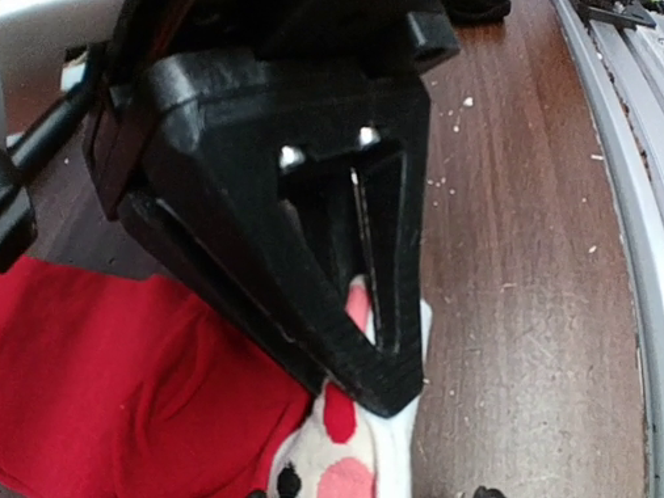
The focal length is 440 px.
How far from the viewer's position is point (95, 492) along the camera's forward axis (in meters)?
0.105

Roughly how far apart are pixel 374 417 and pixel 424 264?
2.69 inches

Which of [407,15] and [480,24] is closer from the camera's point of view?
[407,15]

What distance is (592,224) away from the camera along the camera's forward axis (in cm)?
15.3

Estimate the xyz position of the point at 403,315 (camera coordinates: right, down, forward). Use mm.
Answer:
(16, 15, 99)

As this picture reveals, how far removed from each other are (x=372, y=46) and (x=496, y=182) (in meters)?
0.103

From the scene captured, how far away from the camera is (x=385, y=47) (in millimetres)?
86

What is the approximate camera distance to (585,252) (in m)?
0.146

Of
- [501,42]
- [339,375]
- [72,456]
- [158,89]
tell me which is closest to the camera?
[158,89]

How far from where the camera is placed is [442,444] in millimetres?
112

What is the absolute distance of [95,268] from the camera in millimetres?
165

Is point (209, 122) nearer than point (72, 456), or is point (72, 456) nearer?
point (209, 122)

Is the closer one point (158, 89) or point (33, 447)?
point (158, 89)

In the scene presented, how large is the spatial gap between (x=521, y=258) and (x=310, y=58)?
0.106m

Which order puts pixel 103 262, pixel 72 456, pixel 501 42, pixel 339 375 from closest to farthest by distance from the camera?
1. pixel 339 375
2. pixel 72 456
3. pixel 103 262
4. pixel 501 42

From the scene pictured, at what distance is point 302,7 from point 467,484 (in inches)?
4.67

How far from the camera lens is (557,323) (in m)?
0.130

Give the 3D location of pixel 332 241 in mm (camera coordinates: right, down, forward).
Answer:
(0, -2, 106)

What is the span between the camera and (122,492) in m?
0.102

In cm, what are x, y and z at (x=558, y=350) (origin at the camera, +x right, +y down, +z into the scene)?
(7.2, 3.2, 12.4)

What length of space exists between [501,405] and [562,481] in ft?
0.097

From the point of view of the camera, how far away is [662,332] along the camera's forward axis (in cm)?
12.2
